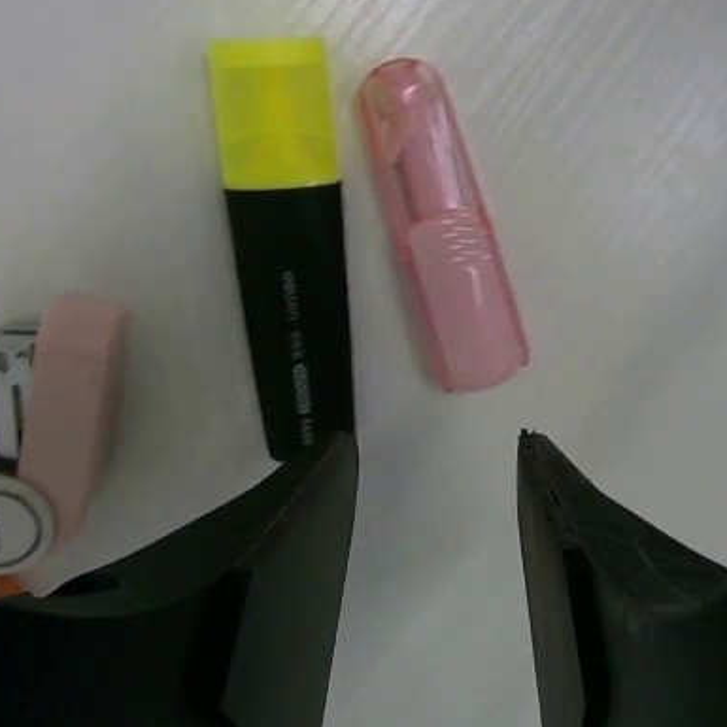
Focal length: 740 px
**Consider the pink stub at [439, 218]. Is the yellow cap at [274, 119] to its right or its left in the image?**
left

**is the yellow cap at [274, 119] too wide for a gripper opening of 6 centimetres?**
nope

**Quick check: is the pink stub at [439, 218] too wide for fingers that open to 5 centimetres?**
nope

